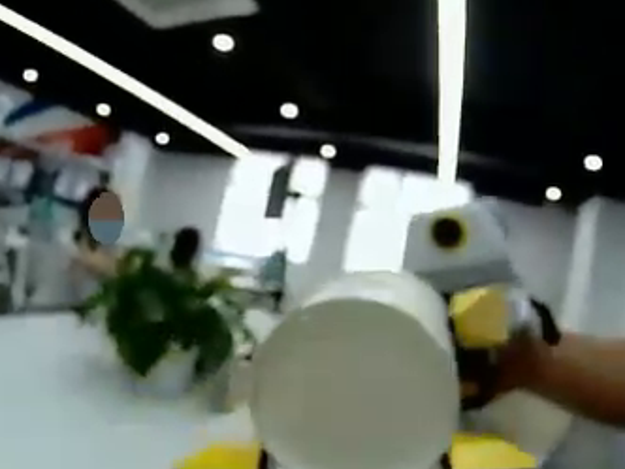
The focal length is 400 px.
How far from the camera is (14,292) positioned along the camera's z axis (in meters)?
2.395

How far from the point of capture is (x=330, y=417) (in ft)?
0.280

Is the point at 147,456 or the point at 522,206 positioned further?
the point at 522,206

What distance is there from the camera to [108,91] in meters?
5.294

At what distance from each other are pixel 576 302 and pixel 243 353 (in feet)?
15.385

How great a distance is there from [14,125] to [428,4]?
500.2 cm

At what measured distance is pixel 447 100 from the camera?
3.038 metres

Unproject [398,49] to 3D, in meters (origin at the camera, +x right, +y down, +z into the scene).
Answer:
(0.690, -1.562, 3.073)

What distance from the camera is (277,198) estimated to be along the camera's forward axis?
233.7cm

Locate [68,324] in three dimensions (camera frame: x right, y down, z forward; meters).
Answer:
(-0.775, 0.265, 1.075)

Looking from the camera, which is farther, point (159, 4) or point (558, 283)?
point (558, 283)

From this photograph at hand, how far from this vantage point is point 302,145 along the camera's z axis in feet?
19.868

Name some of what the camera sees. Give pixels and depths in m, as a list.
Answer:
- green potted plant (157,307): 0.718 m

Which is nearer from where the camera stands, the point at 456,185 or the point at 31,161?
the point at 31,161

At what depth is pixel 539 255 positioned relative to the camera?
4.887m

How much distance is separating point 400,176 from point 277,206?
3.665 m

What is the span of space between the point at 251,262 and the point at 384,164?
7.923ft

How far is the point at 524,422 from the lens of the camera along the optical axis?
3.041 metres
